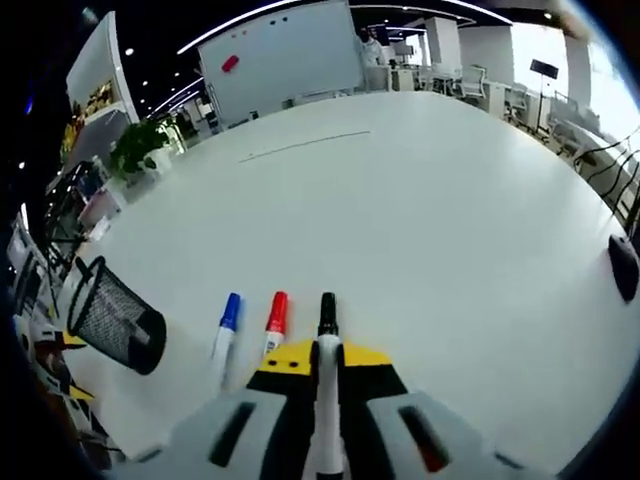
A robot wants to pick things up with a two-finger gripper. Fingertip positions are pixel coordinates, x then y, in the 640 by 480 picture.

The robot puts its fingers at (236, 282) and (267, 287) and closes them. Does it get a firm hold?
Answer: No

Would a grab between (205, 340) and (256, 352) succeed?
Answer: Yes

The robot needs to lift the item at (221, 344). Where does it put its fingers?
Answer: [[213, 340], [246, 351]]

